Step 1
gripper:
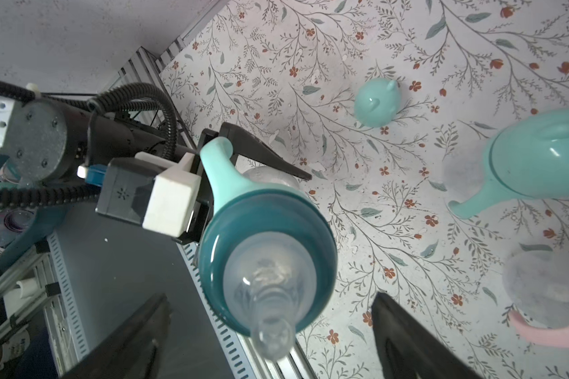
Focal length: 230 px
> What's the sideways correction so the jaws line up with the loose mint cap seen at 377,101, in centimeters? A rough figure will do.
Right by 15 cm
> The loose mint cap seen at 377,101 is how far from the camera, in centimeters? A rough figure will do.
33 cm
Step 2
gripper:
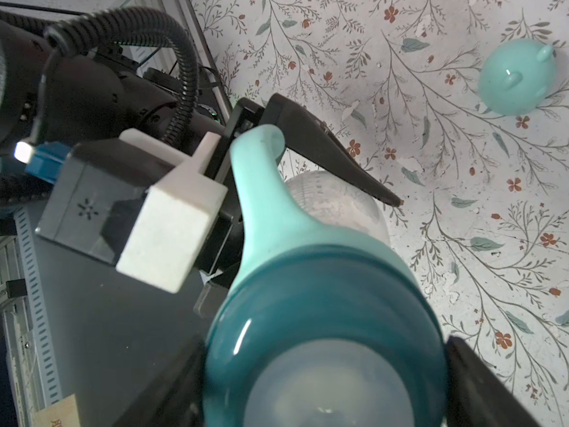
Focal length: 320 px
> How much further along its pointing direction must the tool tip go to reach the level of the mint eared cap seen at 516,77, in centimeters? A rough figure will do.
25 cm
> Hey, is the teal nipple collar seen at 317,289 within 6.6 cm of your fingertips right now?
Yes
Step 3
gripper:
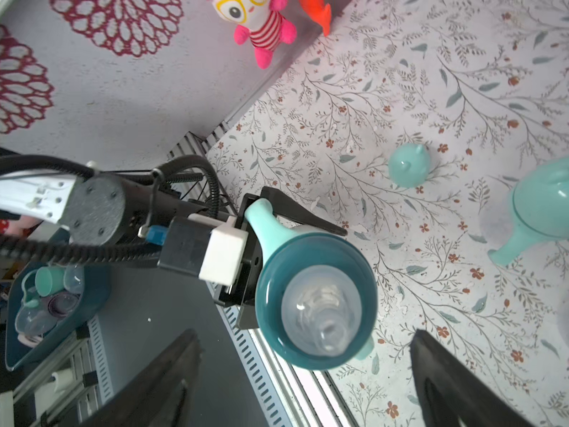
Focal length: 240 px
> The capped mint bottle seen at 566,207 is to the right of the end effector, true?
Yes
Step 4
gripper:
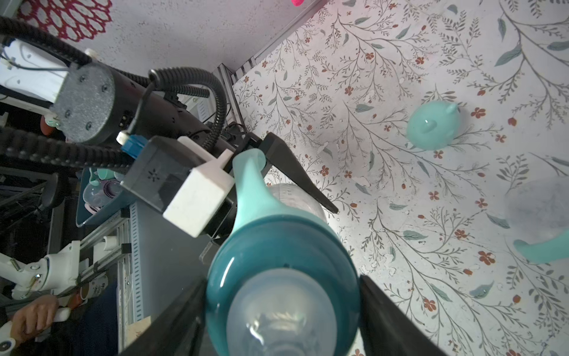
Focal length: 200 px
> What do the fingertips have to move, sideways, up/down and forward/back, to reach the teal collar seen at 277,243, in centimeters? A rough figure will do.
Left by 0 cm; up by 3 cm; back by 1 cm
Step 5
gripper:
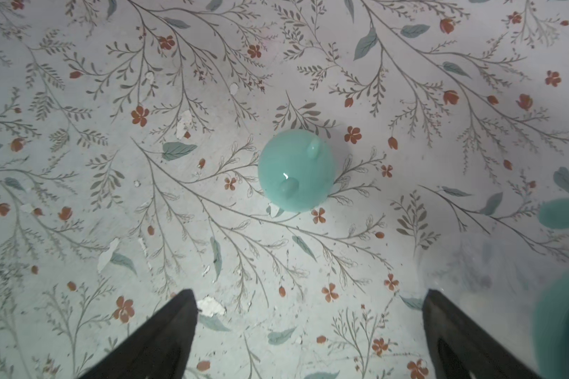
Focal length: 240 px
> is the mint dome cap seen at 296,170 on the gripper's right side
No
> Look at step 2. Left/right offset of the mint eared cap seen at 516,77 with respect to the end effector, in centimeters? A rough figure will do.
Right by 18 cm
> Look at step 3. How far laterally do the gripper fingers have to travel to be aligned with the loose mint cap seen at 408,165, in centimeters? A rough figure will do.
Right by 16 cm
